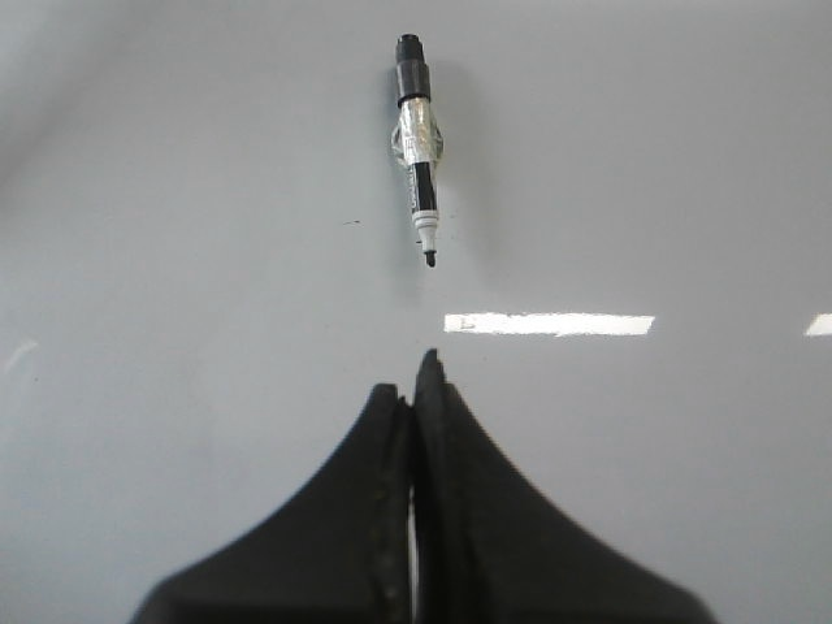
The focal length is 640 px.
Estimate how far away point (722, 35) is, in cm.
40.3
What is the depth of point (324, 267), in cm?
37.3
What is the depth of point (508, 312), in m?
0.371
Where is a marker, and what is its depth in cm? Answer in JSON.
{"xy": [417, 139], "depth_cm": 35.4}
